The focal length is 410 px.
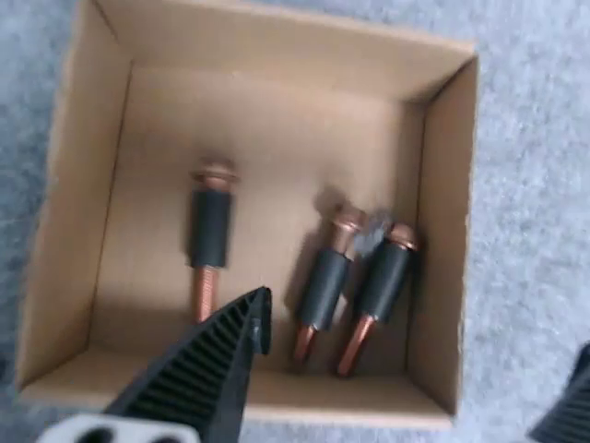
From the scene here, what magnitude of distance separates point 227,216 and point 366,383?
0.101 meters

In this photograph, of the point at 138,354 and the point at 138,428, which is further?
the point at 138,354

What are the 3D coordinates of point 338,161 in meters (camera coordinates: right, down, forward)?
(0.017, -0.031, 0.214)

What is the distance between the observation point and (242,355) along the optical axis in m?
0.100

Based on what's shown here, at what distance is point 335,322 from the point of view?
0.670ft

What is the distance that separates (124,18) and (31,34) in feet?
0.220

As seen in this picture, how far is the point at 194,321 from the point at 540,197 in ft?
0.631

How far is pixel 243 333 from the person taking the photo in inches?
3.97

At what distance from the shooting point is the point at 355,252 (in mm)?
206

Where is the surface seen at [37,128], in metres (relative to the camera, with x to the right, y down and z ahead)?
(-0.129, -0.045, 0.200)

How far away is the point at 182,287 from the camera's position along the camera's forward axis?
19.9 cm

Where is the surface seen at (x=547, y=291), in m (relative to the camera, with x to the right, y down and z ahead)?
(0.128, 0.037, 0.221)

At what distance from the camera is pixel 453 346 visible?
6.56 inches

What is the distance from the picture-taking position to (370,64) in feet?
0.613

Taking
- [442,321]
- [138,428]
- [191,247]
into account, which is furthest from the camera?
[191,247]

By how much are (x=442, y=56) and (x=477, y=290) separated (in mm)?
117

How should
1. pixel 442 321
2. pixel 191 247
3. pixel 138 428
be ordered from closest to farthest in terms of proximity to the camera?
pixel 138 428, pixel 442 321, pixel 191 247

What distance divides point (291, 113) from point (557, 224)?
6.10 inches

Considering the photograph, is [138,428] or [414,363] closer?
[138,428]

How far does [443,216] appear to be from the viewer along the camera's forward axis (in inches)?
7.31

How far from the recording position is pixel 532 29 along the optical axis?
24.0 cm

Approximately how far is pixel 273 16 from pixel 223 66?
0.047m
